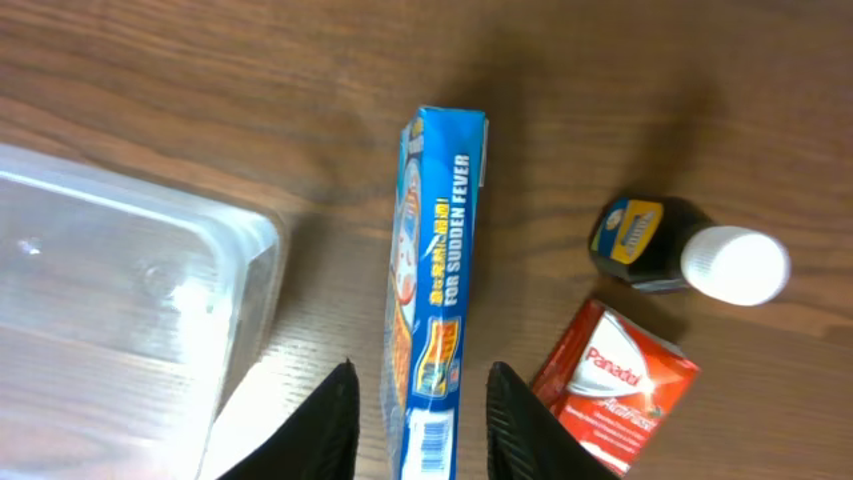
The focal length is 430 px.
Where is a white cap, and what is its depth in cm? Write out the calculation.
Pixel: (737, 266)
Edge pixels: (735, 227), (735, 304)
Apparent span = 304 - 227 = 77 px
True span: about 3.1 cm
Distance = focal length * true span / apparent span = 430 * 3.1 / 77 = 17.3 cm
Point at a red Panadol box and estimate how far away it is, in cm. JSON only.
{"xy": [616, 387], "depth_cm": 25.2}
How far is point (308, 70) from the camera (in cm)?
25.9
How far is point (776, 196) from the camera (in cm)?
27.7
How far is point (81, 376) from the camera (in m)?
0.280
